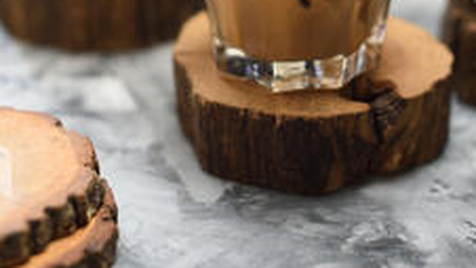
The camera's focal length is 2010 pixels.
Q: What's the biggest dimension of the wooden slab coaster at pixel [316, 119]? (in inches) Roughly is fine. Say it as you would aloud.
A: four inches
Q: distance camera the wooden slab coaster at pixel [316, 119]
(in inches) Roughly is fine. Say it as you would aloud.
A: twenty-seven inches
